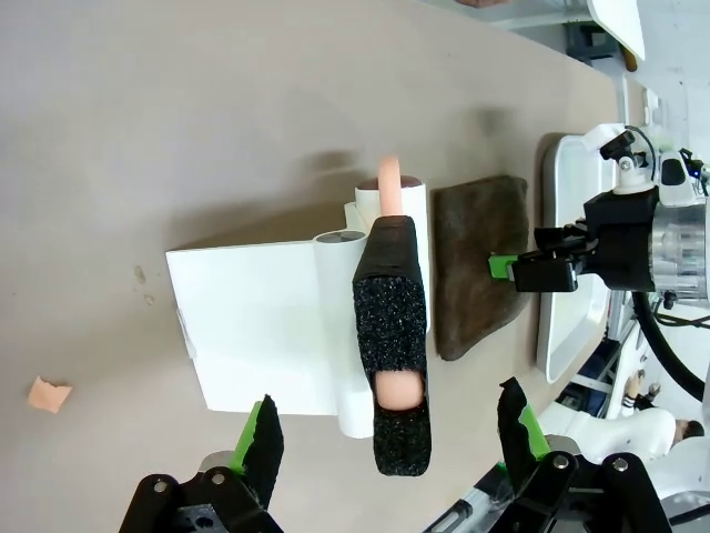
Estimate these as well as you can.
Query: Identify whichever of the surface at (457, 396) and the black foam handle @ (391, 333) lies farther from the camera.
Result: The surface at (457, 396)
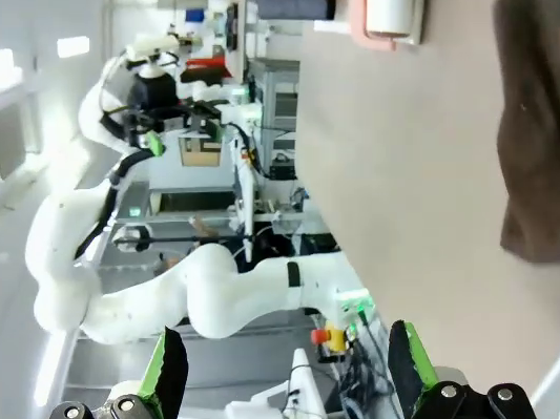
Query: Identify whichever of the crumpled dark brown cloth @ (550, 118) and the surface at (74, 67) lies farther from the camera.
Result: The surface at (74, 67)
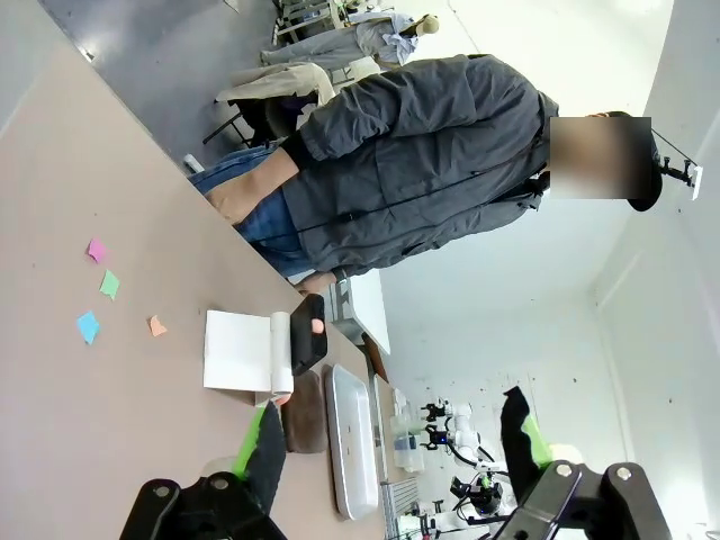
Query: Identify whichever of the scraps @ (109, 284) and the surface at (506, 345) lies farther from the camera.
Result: The surface at (506, 345)
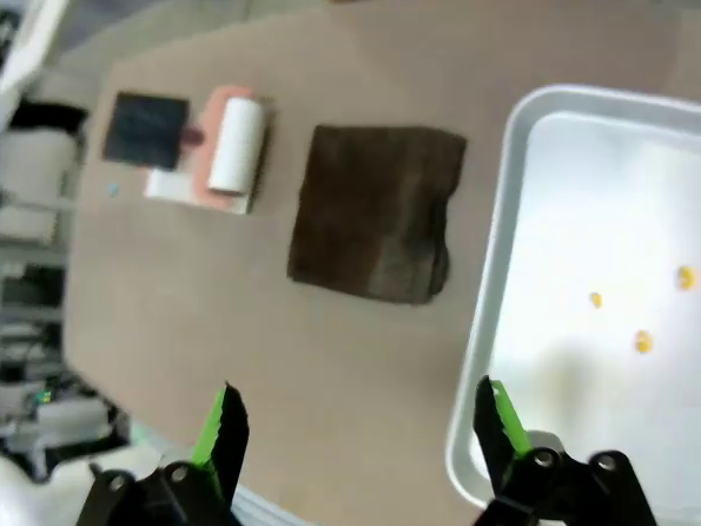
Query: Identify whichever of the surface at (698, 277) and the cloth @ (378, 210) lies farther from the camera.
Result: The cloth @ (378, 210)
